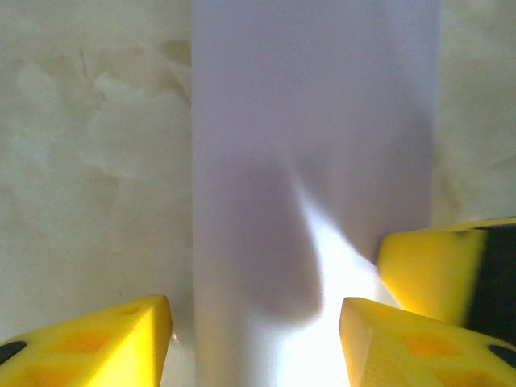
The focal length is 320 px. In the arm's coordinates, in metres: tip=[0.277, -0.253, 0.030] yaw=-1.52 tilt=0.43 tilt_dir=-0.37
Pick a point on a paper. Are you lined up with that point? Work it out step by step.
Paper: at (314, 145)
Going straight down, the gripper lands at: (246, 292)
Gap right in the picture ≈ 0.023 m
Gap up in the picture ≈ 0.051 m
Picture right, in the arm's axes = (cos(yaw), sin(yaw)) = (cos(-1.52), sin(-1.52)) = (0.051, -0.999)
Picture up, in the arm's axes = (-sin(yaw), cos(yaw)) = (0.999, 0.051)
Move = gap right × picture right + gap up × picture up = 0.023 × (0.051, -0.999) + 0.051 × (0.999, 0.051) = (0.052, -0.020) m
New position = tip + move = (0.277, -0.253) + (0.052, -0.020) = (0.329, -0.273) m
Distance to move = √(0.052² + (-0.020)²) = 0.056 m
Lined up (within 0.02 m)? 0.056 ≥ 0.02, so no
